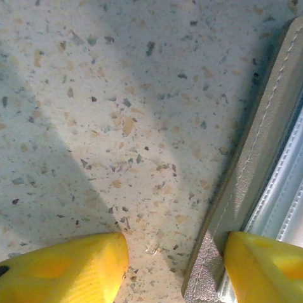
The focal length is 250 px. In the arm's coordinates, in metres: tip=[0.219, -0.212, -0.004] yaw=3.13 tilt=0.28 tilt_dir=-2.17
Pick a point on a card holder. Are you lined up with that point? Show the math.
Card holder: pixel (248, 165)
Where the gripper would land: (174, 242)
Offset right in the picture ≈ 0.025 m
Offset up in the picture ≈ 0.031 m
Picture right, in the arm's axes = (cos(yaw), sin(yaw)) = (cos(3.13), sin(3.13)) = (-1.000, 0.012)
Picture up, in the arm's axes = (-sin(yaw), cos(yaw)) = (-0.012, -1.000)
Move = offset right * picture right + offset up * picture up = 0.025 * (-1.000, 0.012) + 0.031 * (-0.012, -1.000) = (-0.025, -0.031) m
Goal = tip + move = (0.219, -0.212) + (-0.025, -0.031) = (0.194, -0.243) m
Distance to move = sqrt((-0.025)^2 + (-0.031)^2) = 0.040 m
Lined up (within 0.02 m)? 0.040 >= 0.02, so no
